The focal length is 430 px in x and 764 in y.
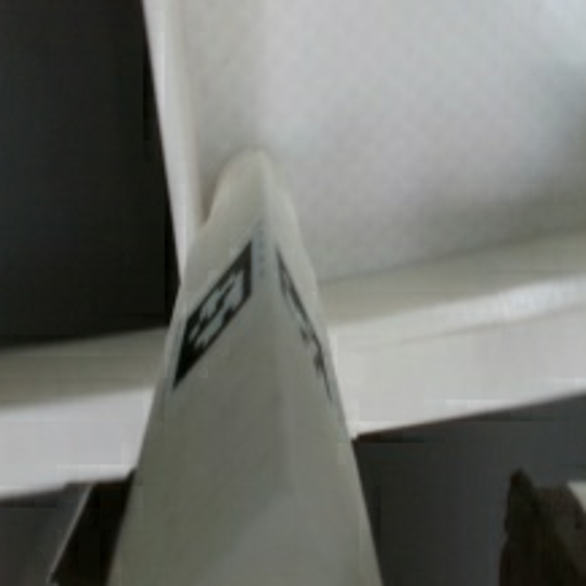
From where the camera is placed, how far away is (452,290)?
16.5cm

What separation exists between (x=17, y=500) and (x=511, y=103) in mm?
231

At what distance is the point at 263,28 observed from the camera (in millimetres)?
157

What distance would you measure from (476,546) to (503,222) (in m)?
0.10

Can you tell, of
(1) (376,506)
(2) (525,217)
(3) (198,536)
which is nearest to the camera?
(3) (198,536)

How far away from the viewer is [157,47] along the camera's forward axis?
131 millimetres

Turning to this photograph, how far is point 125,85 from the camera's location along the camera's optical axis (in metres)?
0.16

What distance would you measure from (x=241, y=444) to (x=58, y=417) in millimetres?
124

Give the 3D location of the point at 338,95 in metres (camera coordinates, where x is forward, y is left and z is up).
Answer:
(0.165, -0.018, 0.043)

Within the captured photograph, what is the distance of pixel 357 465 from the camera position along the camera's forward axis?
0.20 m

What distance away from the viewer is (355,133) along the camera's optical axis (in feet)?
0.55

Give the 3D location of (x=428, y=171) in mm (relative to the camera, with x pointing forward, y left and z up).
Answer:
(174, -55, 28)

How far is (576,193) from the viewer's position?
0.18 meters

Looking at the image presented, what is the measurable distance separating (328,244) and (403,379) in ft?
0.14

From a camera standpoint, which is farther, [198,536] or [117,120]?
[117,120]

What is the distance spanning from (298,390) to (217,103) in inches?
4.27

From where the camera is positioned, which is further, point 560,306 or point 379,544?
point 379,544

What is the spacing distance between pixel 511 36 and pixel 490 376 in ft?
0.25

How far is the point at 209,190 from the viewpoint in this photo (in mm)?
168

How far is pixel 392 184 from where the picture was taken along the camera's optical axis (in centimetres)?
17.4

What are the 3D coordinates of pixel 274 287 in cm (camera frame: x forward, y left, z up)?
(8.5, 0.4, 0.1)

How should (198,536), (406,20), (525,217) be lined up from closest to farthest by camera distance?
(198,536)
(406,20)
(525,217)

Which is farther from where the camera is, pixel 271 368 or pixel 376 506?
pixel 376 506
